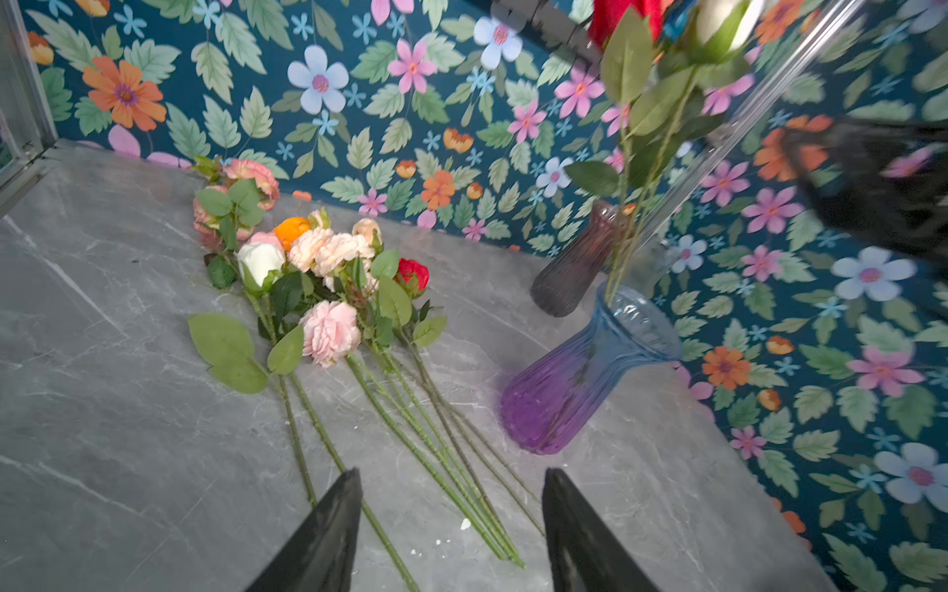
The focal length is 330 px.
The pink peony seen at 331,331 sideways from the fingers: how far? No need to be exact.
left 14 cm
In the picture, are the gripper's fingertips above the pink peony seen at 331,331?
no
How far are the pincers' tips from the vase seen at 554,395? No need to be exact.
33 cm
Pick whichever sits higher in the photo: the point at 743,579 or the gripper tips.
the gripper tips
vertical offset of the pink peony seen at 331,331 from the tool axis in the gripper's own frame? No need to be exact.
down 11 cm
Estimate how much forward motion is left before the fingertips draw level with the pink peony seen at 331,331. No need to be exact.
26 cm
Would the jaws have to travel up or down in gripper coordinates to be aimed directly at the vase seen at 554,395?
down
